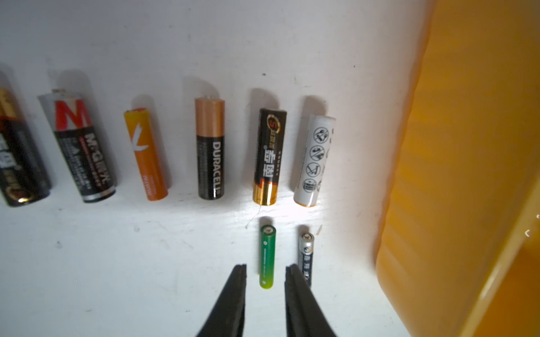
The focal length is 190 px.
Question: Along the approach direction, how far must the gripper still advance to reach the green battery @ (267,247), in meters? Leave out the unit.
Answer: 0.023

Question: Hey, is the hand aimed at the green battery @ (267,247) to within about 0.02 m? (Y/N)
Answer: Y

